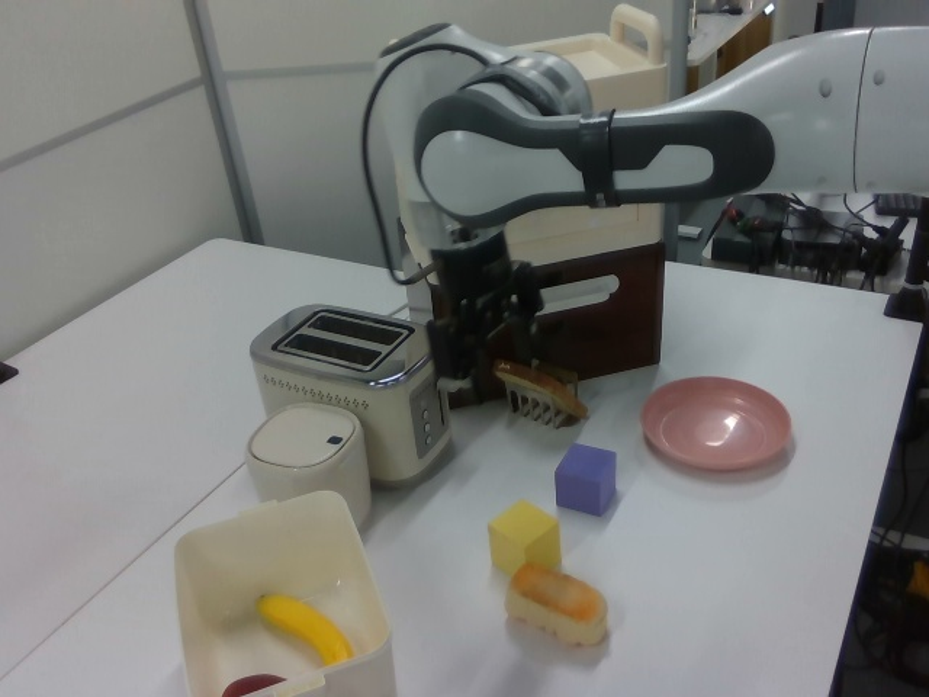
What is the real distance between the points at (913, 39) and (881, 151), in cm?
7.2
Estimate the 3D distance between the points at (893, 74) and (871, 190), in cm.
8.3
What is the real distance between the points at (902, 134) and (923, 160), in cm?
2.3
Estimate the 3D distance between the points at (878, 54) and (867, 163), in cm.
6.8
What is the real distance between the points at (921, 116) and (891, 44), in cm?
5.4
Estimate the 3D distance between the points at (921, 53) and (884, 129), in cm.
5.1
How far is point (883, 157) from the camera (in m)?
0.576
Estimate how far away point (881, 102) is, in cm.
56.2
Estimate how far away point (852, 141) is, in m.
0.578
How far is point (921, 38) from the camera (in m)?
0.566
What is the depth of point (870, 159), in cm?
58.0
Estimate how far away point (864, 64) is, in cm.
57.0
